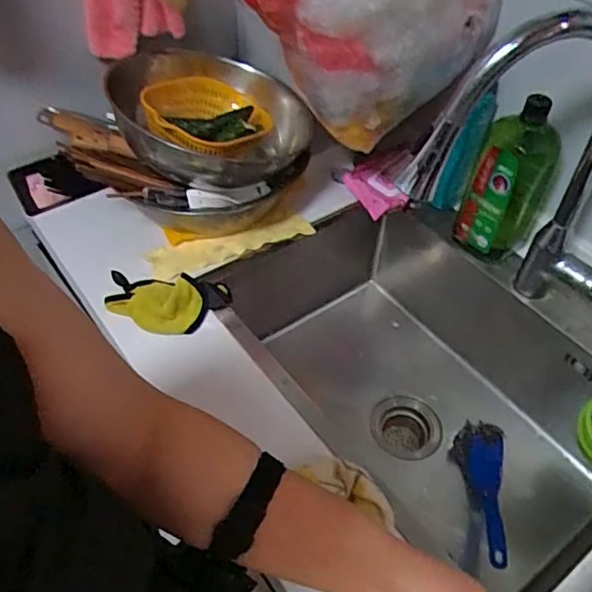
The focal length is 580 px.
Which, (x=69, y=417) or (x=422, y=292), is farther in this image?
(x=422, y=292)

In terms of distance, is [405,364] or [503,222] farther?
[405,364]

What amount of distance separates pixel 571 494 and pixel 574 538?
2.38 inches

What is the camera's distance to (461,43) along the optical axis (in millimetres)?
816

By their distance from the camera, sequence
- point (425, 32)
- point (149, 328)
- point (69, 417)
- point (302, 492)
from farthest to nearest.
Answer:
point (149, 328)
point (425, 32)
point (302, 492)
point (69, 417)

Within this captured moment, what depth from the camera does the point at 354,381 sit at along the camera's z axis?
1.007 meters

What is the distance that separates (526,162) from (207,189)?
443mm

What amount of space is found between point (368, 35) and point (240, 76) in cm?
30.5

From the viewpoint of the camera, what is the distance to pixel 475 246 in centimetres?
89.3

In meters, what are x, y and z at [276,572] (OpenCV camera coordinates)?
(-0.014, 0.198, 0.414)

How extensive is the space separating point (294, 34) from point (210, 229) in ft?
1.011

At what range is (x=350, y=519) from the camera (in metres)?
0.419

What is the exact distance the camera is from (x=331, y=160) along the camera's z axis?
3.271ft

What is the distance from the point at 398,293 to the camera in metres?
1.084

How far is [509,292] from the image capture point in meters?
0.870

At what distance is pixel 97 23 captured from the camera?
0.880 m

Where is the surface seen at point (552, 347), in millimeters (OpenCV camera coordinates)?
(372, 74, 841)

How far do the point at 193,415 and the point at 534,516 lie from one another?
0.612 m

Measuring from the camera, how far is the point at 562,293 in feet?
2.650

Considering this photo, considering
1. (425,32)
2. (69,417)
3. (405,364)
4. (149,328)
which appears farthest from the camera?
(405,364)

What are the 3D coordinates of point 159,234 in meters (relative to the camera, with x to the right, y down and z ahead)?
(-0.212, -0.096, 0.900)

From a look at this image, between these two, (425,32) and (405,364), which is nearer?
(425,32)

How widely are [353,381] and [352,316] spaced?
4.94 inches
